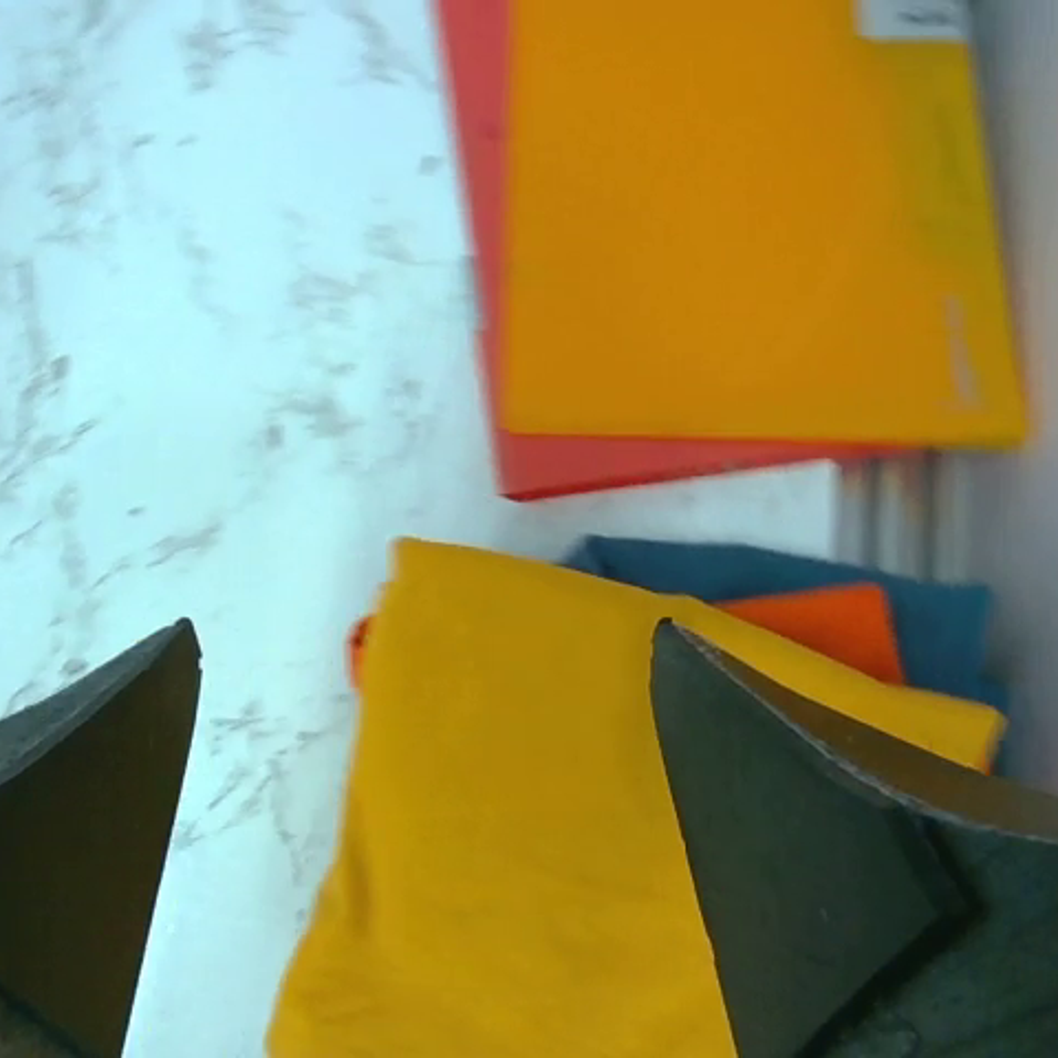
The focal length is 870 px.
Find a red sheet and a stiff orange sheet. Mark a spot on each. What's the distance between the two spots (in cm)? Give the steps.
Red sheet: at (538, 468), depth: about 40.5 cm
Stiff orange sheet: at (754, 252), depth: about 42.2 cm
Offset across the image: about 15.3 cm
Depth offset = 42.2 - 40.5 = 1.7 cm
Total distance = sqrt(offset across the image^2 + depth offset^2) = sqrt(15.3^2 + 1.7^2) = 15.4 cm
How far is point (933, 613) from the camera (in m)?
0.366
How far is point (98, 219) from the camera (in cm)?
48.5
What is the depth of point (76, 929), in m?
0.099
